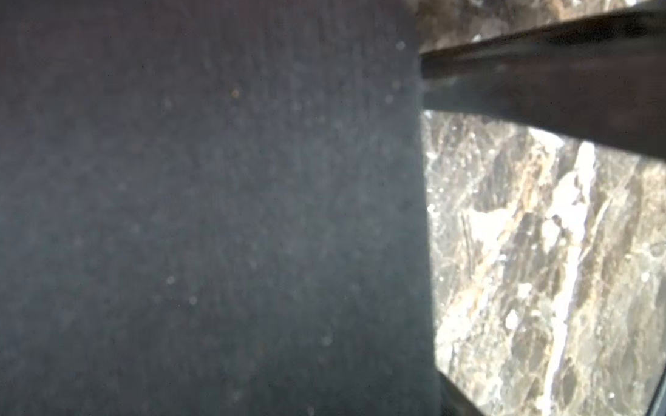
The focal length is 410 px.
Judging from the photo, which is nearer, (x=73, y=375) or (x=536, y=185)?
(x=73, y=375)

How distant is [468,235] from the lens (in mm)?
142

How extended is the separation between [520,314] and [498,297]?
0.013 m

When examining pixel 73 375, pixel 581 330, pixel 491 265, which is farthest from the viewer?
pixel 581 330

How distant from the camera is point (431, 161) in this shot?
128 millimetres

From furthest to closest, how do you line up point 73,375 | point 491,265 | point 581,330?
point 581,330, point 491,265, point 73,375

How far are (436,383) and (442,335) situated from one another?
0.075 meters

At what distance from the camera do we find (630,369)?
0.663ft

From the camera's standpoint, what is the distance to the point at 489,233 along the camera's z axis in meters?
0.146

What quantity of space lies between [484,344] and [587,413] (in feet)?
0.227

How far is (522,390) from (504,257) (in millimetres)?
51

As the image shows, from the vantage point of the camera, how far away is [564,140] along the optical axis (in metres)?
0.153

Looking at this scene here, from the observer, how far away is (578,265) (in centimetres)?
17.1

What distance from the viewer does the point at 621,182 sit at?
0.172 metres

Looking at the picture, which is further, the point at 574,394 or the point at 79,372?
the point at 574,394

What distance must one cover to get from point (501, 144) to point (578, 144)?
3.4 cm

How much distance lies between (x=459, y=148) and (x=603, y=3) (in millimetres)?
71

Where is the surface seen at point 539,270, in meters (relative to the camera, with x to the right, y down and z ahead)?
(0.068, 0.019, 0.162)

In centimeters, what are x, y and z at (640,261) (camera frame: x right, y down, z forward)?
(11.4, 1.7, 18.8)

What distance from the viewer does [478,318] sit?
0.500 feet

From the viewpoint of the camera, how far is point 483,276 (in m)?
0.149

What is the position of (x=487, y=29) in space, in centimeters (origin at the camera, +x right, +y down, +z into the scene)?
(4.4, -5.0, 12.8)
